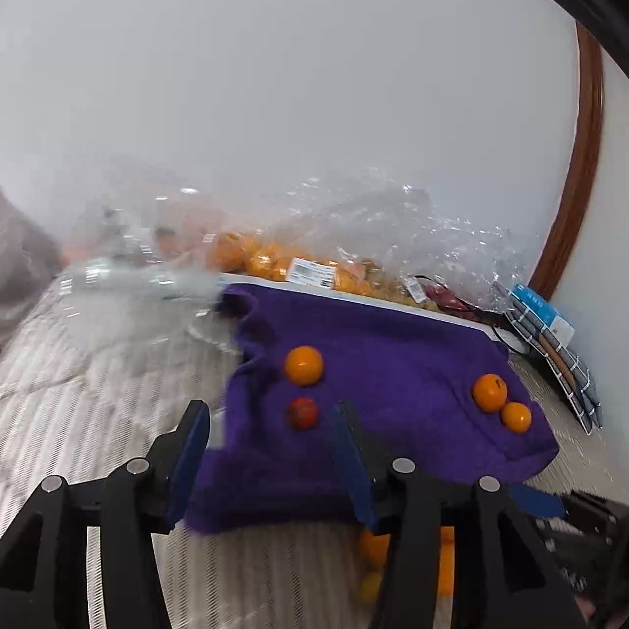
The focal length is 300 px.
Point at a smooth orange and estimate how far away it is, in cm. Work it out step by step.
Position in the image: (303, 365)
Edge pixels: (303, 346), (303, 386)
Apparent size = 386 - 346 = 40 px
True size ≈ 3.2 cm
Depth = focal length * true size / apparent size = 300 * 3.2 / 40 = 24.0 cm
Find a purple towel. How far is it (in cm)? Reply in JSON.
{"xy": [407, 369], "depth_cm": 29.7}
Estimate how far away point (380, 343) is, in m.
0.322
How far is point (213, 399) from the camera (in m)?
0.229
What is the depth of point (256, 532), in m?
0.151
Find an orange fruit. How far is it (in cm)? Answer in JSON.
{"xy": [490, 392], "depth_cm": 25.0}
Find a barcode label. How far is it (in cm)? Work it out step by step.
Position in the image: (303, 271)
Edge pixels: (289, 268), (334, 279)
Apparent size = sqrt((334 - 289)^2 + (279 - 268)^2) = 46 px
True size ≈ 5.9 cm
Depth = focal length * true size / apparent size = 300 * 5.9 / 46 = 38.5 cm
